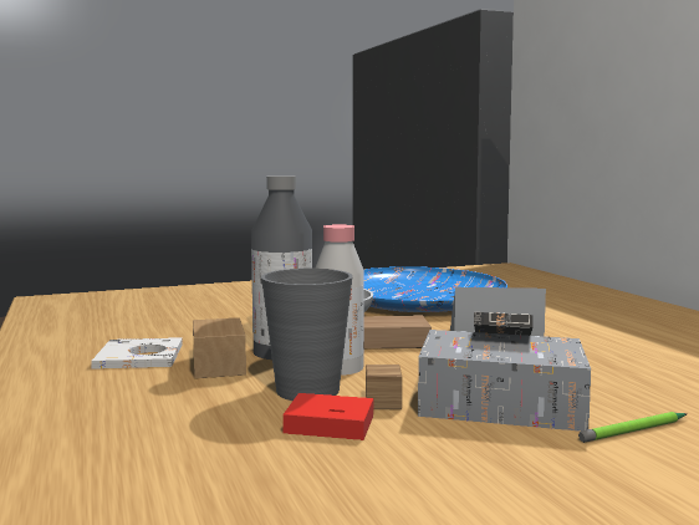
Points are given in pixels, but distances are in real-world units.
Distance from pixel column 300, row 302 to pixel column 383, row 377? Roughly 4 inches.
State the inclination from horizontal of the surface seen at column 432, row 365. Roughly 89°.
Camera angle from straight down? Roughly 81°.
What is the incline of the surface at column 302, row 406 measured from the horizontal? Roughly 0°.
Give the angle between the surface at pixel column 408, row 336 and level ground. Roughly 90°.
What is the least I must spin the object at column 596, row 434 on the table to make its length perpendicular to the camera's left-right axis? Roughly 65°.
